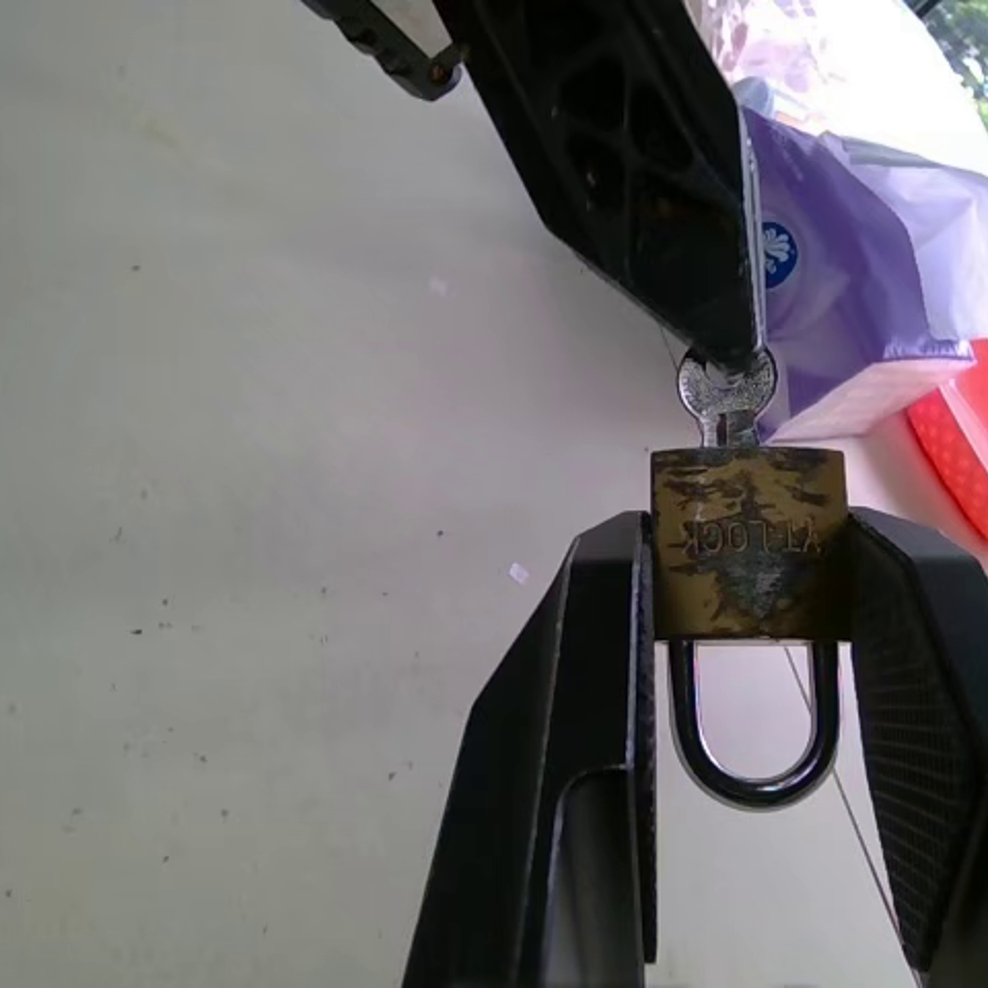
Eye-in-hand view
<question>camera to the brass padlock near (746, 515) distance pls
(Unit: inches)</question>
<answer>About 3.7 inches.</answer>
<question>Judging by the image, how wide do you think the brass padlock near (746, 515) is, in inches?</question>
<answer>About 0.8 inches.</answer>
